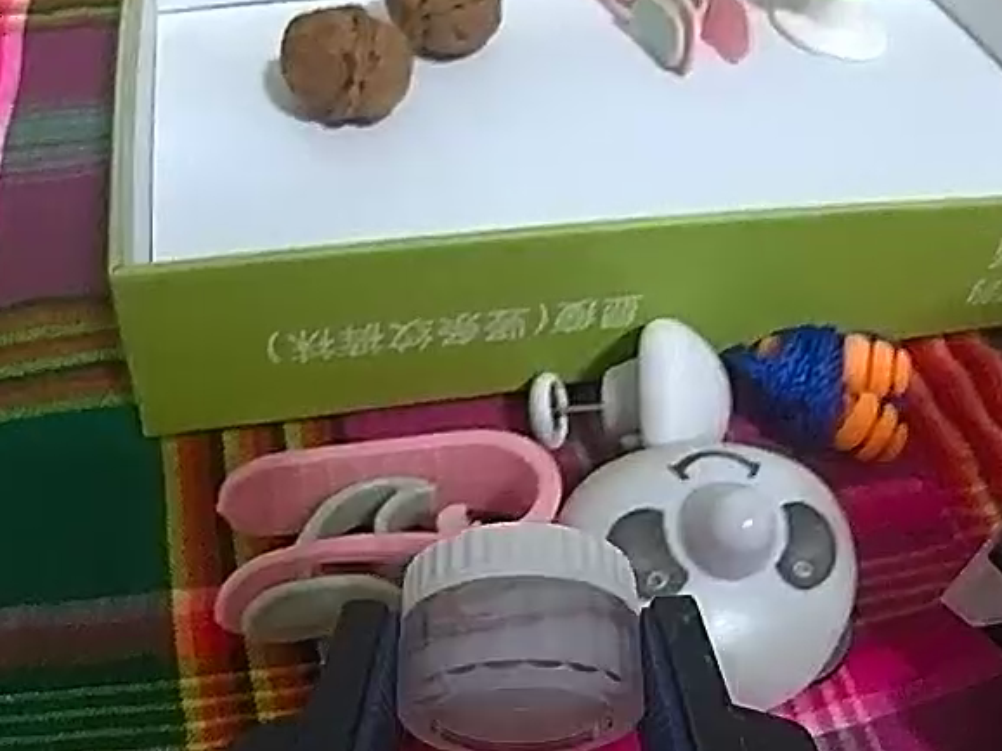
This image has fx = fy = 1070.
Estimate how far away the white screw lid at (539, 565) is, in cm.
11.7
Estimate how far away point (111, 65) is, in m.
0.239
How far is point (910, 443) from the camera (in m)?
0.182
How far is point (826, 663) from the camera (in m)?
0.143
